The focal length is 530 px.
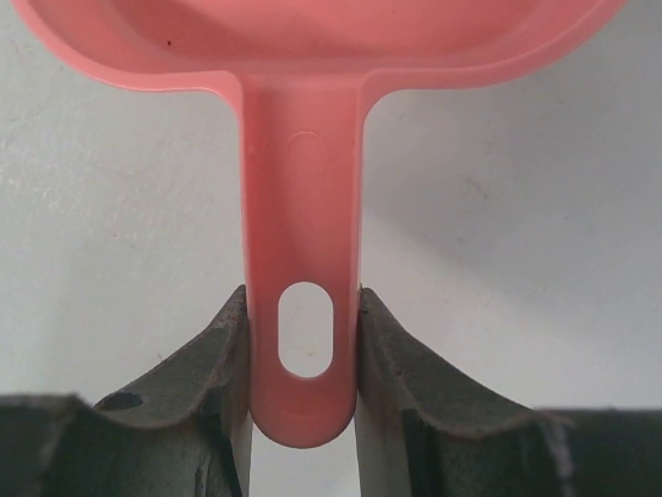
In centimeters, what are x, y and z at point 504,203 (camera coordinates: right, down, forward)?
(6.5, -1.7, 19.9)

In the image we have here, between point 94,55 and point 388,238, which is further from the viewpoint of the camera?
point 388,238

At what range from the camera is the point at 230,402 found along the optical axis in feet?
0.267

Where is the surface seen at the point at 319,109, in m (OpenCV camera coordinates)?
(-0.002, -0.028, 0.105)

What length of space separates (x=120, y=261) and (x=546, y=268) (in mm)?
170

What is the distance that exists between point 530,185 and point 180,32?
0.441 ft

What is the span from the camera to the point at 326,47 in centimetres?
12.6

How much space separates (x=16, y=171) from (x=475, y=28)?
18.3 centimetres

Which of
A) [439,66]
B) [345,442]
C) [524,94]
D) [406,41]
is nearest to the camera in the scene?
[439,66]

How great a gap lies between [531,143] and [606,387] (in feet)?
0.341

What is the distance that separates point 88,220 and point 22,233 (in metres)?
0.030

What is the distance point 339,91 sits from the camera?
10.4 cm

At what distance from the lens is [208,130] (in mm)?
199

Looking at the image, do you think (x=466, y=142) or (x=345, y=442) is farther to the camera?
(x=345, y=442)

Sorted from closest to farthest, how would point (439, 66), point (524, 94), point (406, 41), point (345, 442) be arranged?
point (439, 66), point (406, 41), point (524, 94), point (345, 442)

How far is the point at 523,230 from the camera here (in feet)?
0.661

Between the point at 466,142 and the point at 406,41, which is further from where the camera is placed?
the point at 466,142

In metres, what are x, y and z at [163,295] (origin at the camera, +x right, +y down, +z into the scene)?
(-0.070, 0.020, 0.218)

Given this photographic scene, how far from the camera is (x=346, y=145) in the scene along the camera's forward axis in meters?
0.107

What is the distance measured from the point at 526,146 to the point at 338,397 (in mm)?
123

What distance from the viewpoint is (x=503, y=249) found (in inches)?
8.02

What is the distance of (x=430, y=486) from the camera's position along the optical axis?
0.055m

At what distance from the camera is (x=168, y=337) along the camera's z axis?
0.223 metres
